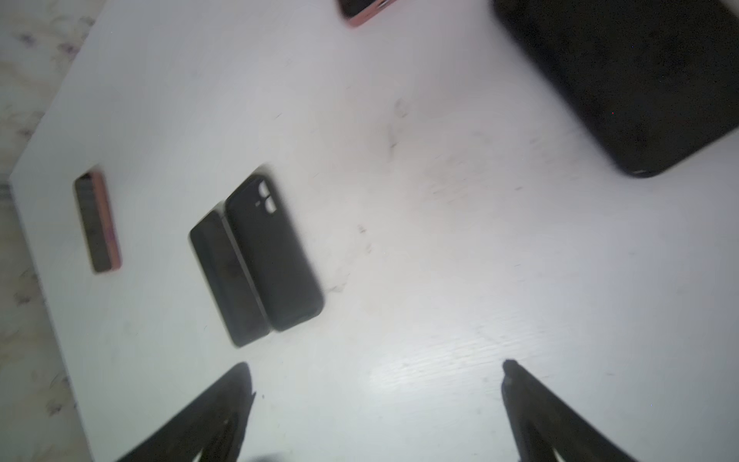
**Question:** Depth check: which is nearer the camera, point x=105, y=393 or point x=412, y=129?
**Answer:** Point x=412, y=129

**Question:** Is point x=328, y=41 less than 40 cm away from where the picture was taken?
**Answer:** Yes

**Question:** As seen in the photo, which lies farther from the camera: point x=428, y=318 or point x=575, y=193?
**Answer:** Point x=428, y=318

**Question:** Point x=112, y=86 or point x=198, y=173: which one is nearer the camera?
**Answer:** Point x=198, y=173

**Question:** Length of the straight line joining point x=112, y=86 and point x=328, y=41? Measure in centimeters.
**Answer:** 37.2 cm

